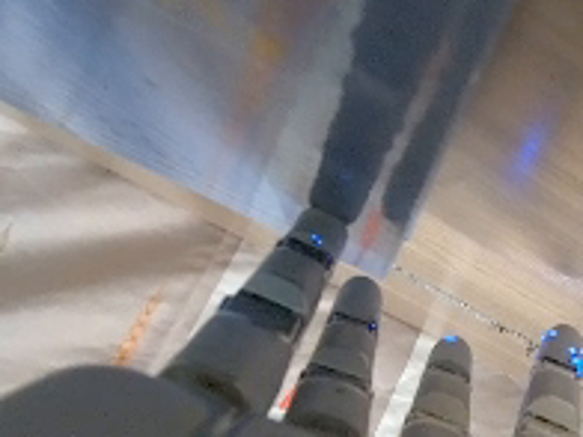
hey which is further back, point (123, 242) or point (492, 197)
Answer in a sentence.
Point (123, 242) is farther.
Range to point (171, 254)? Measure in m. Tell me briefly.
Maybe 0.614 m.
Of the two, point (75, 310) and point (533, 7), which one is farther back? Tell me briefly.
Looks like point (75, 310).
Tell me the distance from the viewpoint to point (168, 233). Measure in m. Answer in a sentence.
It's about 0.617 m away.
How far does the camera sit from point (19, 132)? Measure in m. Answer in a sentence.
Point (19, 132) sits about 0.621 m away.
How distant is point (171, 254) from point (123, 242)? Measure in m. Tell me briefly.
Around 0.035 m.
